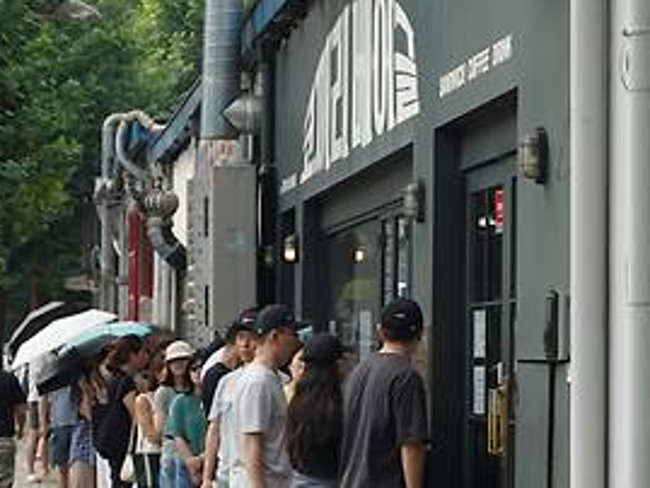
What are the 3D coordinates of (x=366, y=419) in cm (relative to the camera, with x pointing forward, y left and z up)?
(1000, -20, -83)

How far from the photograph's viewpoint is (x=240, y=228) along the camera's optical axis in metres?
20.1

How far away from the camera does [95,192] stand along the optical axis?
149 ft

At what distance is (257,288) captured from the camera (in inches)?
799

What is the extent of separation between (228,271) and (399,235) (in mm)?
6120

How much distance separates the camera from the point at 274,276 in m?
20.4

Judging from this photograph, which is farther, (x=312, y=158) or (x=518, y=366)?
(x=312, y=158)

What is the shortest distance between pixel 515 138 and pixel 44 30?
7481 mm

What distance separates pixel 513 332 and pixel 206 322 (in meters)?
10.6

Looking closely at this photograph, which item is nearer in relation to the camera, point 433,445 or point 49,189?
point 433,445

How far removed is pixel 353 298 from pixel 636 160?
28.9 ft

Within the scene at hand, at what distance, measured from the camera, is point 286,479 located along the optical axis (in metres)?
11.7

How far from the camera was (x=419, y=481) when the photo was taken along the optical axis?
981 cm

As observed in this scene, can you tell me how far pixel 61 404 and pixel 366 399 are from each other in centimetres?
1037

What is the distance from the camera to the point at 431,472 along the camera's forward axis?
11.8m

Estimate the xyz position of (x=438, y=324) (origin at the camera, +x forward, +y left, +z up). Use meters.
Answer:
(12.17, -0.66, -0.47)

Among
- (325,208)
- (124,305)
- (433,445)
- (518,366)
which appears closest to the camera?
(518,366)

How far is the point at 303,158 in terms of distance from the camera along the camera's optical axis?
59.5ft

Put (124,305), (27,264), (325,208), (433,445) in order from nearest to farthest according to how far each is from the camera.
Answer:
(433,445) → (325,208) → (124,305) → (27,264)

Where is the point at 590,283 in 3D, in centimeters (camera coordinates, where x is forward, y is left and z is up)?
(833, -105, -16)

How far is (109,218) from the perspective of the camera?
4337 cm

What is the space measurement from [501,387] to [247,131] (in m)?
11.0

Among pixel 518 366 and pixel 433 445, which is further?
pixel 433 445
